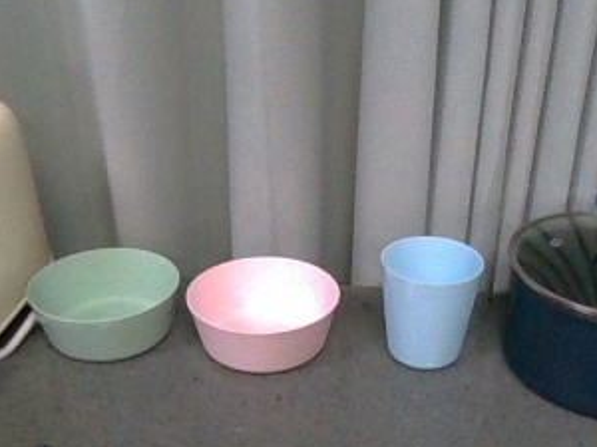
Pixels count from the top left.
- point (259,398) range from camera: 55.9 centimetres.
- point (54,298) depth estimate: 64.1 centimetres.
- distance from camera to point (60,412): 54.6 centimetres.
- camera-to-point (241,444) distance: 51.4 centimetres.
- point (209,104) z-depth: 67.9 centimetres.
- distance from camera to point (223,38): 63.6 centimetres.
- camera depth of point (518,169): 65.0 centimetres.
